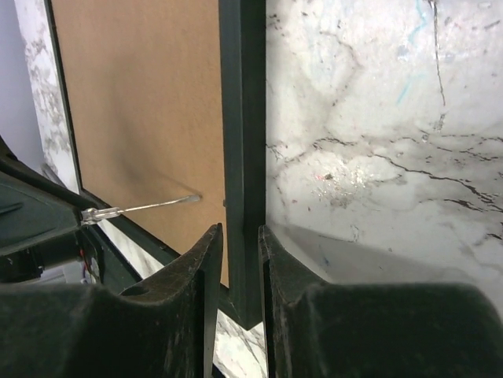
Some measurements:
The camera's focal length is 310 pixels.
How far should the hand move laterally to line up with the screwdriver? (in m) Just the number. Use signs: + is right. -> -0.096
Looking at the image, does the brown backing board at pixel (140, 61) sit to the right of the end effector? (yes/no) -> No.
how much further forward from the gripper tips to the brown backing board
(in m) Just the number. -> 0.125
